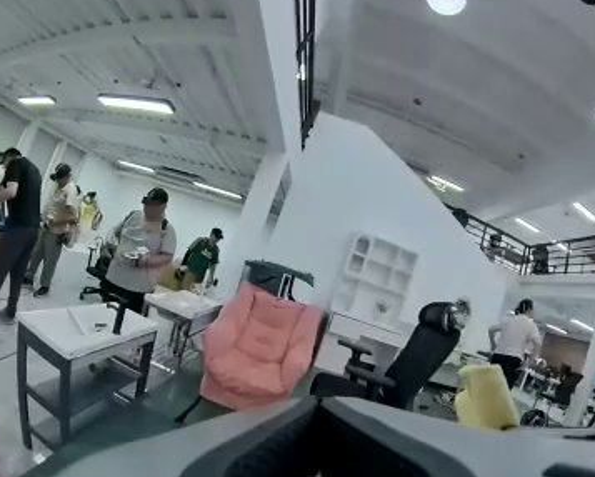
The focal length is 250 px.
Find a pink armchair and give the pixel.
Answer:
(257, 344)

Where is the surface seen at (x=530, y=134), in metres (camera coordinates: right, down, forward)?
(5.453, -2.740, 4.464)

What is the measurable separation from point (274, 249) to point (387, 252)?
163.5 cm

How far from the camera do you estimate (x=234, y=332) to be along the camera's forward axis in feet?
5.023

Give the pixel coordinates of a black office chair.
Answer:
(414, 354)

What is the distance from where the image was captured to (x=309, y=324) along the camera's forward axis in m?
1.682

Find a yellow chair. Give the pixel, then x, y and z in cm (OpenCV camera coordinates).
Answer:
(487,399), at (17.2, 14.1, 15.9)

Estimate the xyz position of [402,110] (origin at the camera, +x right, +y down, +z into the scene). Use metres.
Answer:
(2.655, -3.408, 5.990)

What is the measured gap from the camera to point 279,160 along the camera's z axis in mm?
2945

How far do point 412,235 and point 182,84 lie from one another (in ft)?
11.626

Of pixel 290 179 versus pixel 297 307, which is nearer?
pixel 297 307

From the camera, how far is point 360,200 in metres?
3.658

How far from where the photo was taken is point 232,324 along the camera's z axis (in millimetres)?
1542

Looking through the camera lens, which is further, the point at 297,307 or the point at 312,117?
the point at 312,117

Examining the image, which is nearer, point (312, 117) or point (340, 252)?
point (340, 252)

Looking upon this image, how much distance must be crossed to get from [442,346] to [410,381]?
24.9 cm

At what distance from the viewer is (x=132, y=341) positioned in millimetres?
1146

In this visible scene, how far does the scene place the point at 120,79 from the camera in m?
2.478

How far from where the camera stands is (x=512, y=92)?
3889 mm

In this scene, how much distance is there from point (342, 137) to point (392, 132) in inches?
160.05
